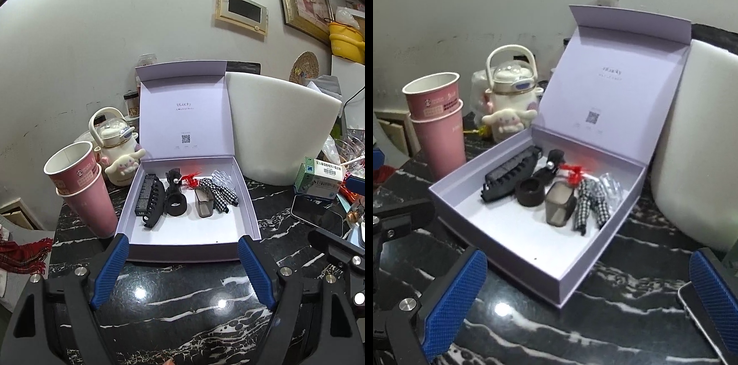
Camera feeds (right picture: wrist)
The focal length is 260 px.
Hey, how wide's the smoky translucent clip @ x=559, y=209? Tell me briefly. Approximately 40 mm.
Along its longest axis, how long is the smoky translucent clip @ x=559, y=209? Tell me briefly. Around 62 mm, longest side.
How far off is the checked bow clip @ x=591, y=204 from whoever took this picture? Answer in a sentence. That's 363 mm.
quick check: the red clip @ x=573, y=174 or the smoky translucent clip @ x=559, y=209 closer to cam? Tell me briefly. Looks like the smoky translucent clip.
